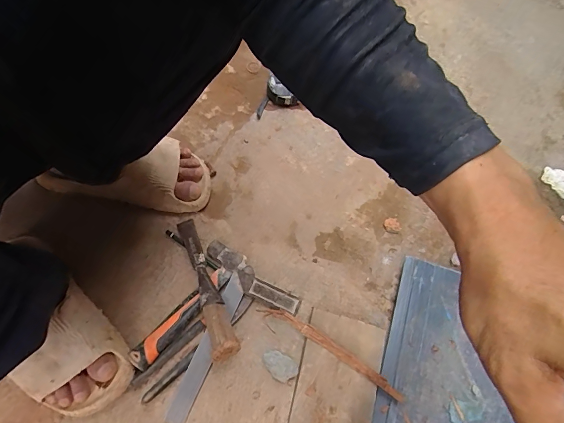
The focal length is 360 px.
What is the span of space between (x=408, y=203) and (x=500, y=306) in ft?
1.668

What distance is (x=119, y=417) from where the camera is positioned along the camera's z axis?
0.500m

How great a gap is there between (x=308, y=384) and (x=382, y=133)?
0.406 metres

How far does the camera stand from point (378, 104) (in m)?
0.207

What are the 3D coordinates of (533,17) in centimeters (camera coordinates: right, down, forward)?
(61.7, -47.6, 89.2)

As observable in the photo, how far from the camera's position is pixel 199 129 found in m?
0.696

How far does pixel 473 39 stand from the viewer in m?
0.841

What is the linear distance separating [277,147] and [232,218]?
0.533 feet

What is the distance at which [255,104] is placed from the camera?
72.3 centimetres

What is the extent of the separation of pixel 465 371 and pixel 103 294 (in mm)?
549

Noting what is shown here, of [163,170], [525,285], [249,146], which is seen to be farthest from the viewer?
[249,146]

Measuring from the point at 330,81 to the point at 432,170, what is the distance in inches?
3.25

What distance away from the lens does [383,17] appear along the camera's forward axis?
8.44 inches

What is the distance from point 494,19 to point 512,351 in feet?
3.180

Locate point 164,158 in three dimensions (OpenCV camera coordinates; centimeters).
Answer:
(-19.6, -8.8, 60.6)

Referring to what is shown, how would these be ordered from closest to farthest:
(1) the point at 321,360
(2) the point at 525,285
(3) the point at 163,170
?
(2) the point at 525,285 → (1) the point at 321,360 → (3) the point at 163,170

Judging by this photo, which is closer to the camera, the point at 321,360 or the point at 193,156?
the point at 321,360

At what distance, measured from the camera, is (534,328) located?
0.527 feet

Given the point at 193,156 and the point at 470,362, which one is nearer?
the point at 470,362

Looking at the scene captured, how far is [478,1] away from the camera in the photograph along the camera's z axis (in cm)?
87.3

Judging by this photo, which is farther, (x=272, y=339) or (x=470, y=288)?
(x=272, y=339)

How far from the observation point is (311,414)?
48.7 cm

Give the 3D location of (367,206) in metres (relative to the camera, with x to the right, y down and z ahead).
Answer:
(0.154, -0.010, 0.655)
